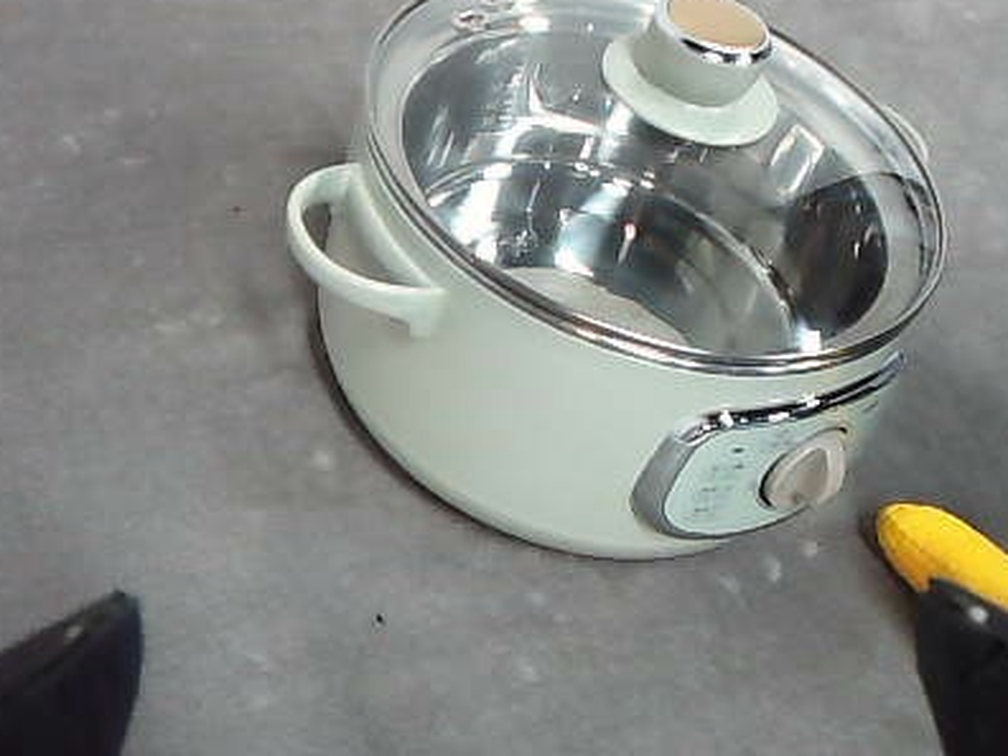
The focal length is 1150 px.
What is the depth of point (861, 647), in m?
0.493
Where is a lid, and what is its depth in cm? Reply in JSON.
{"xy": [604, 225], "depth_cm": 56.2}
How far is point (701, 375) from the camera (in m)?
0.385
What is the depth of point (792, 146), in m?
0.529
